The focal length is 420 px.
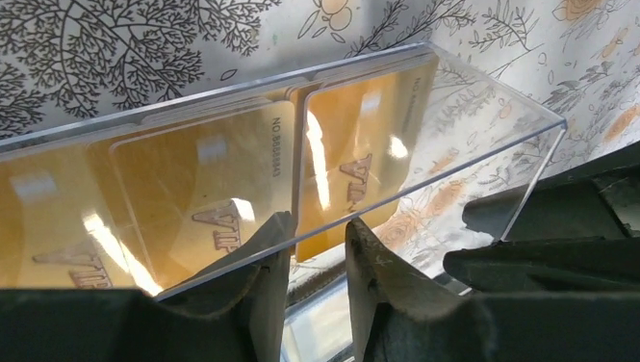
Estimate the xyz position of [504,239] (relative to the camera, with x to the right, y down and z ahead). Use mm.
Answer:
(79, 25, 177)

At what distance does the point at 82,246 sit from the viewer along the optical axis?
12.4cm

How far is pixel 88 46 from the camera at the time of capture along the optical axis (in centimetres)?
9.9

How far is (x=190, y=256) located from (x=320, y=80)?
76 millimetres

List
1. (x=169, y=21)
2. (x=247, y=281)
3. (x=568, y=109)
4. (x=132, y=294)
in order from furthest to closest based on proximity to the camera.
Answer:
(x=568, y=109)
(x=169, y=21)
(x=247, y=281)
(x=132, y=294)

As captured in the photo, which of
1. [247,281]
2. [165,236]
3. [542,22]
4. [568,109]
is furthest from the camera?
[568,109]

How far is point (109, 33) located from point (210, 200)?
60 millimetres

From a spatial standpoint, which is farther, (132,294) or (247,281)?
(247,281)

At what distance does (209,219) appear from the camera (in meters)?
0.142

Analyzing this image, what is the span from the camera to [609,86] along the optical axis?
294 millimetres

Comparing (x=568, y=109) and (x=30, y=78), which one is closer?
(x=30, y=78)

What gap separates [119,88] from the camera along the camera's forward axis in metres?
0.110

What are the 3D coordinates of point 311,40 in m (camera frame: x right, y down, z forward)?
(-0.003, -0.046, 0.133)

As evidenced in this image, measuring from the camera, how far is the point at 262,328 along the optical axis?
0.248ft

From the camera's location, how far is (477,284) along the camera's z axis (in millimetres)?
158

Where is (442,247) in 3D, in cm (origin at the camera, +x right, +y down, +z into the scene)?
(9.4, 5.1, 31.9)

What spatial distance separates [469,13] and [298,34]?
0.261 feet

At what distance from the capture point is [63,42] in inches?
3.78

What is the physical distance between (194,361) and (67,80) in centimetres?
8.6

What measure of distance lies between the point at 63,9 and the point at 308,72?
0.073 meters

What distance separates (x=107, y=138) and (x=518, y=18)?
177 millimetres

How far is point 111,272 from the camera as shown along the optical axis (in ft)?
0.435
